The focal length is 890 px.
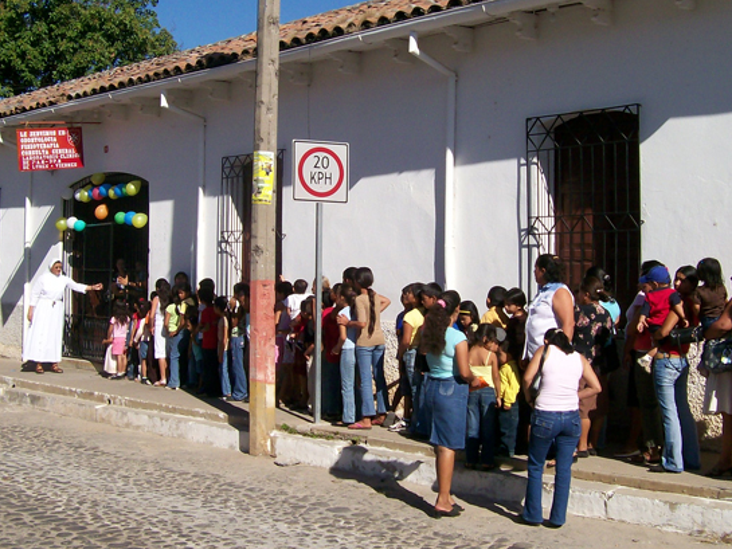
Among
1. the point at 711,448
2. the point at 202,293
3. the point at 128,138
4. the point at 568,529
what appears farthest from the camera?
the point at 128,138

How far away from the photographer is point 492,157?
29.6ft

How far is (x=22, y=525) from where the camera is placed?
5911mm

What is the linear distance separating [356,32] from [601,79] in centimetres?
275

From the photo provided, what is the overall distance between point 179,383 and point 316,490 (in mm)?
5109

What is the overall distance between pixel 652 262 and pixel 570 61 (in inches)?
96.0

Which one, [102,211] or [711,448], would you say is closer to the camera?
[711,448]

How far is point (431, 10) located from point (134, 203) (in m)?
6.78

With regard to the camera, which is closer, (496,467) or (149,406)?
(496,467)

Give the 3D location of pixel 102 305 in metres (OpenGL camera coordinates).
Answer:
(-4.29, -0.50, -14.49)

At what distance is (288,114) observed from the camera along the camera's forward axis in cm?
1123

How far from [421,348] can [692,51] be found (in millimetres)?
3623

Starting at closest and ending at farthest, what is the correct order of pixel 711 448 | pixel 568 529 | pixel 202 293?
pixel 568 529, pixel 711 448, pixel 202 293

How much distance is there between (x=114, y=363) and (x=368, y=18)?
20.8 ft

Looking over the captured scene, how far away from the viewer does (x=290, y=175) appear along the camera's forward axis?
11.1 m

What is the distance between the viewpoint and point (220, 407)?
10.0m

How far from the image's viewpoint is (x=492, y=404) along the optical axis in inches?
273

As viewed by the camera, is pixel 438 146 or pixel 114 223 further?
pixel 114 223

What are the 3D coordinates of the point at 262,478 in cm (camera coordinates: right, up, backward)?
(-88, -174, -754)

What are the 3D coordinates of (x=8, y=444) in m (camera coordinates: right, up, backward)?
(-3.56, -1.70, -8.84)

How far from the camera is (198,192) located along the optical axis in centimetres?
1231

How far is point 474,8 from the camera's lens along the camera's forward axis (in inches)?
330

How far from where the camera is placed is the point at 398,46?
970 cm
